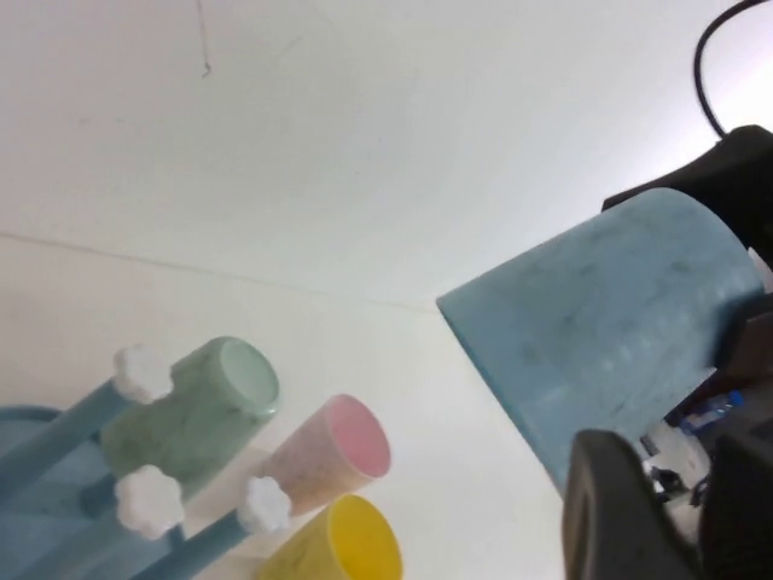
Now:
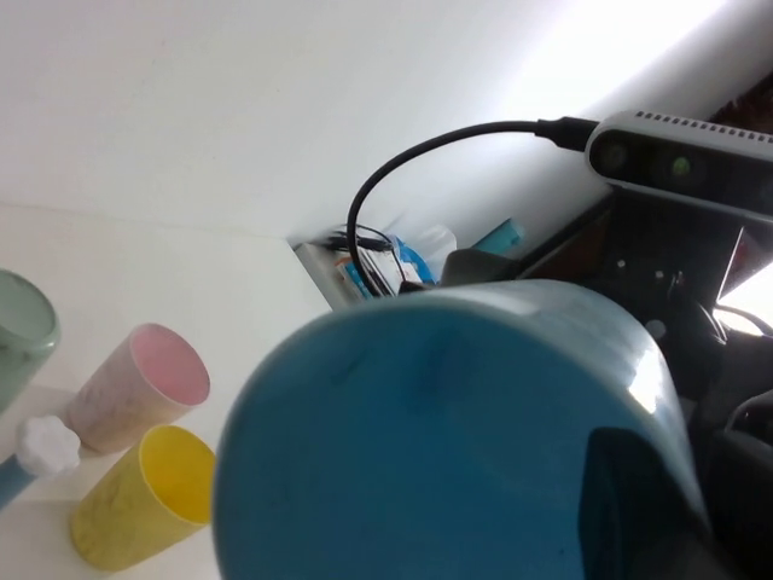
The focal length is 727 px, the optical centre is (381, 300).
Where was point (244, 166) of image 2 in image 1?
[433, 249]
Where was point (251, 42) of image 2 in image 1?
[454, 138]
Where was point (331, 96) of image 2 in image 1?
[522, 186]
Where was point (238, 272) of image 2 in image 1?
[415, 348]
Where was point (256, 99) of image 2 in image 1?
[452, 189]
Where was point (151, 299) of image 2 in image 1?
[338, 368]
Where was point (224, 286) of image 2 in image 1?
[402, 361]
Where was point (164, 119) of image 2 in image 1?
[368, 205]
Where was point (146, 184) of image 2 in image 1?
[344, 262]
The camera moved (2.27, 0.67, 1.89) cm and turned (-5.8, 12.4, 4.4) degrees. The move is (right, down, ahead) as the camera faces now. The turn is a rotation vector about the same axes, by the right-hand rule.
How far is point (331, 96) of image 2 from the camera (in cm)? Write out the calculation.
Match in image 1: (522, 186)
Lens distortion: small
Without the rotation = (522, 186) rotated by (5.8, -12.4, -4.4) degrees = (352, 107)
Shift in x = 352 - 331 = 21 px
Pixels from centre = 352 - 381 = -29 px
Depth = (focal length * move right - pixels from centre * move ahead) / shift = (727 * 2.27 - (-29) * 1.89) / 21 = (1650.29 - (-54.81)) / 21 = 1705.1 / 21 = 81.2 cm
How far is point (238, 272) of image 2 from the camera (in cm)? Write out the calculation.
Match in image 1: (415, 348)
Lens distortion: small
Without the rotation = (415, 348) rotated by (5.8, -12.4, -4.4) degrees = (257, 278)
Shift in x = 257 - 238 = 19 px
Pixels from centre = 257 - 381 = -124 px
Depth = (focal length * move right - pixels from centre * move ahead) / shift = (727 * 2.27 - (-124) * 1.89) / 19 = (1650.29 - (-234.36)) / 19 = 1884.65 / 19 = 99.2 cm
